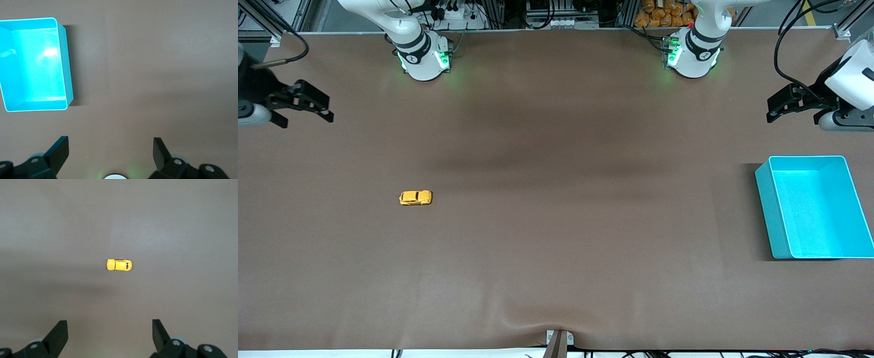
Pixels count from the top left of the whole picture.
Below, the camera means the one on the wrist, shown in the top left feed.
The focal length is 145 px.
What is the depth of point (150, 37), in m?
0.57
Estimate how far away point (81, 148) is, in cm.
68.8
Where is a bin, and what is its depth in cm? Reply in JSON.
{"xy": [35, 63], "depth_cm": 60.5}
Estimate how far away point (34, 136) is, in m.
0.68
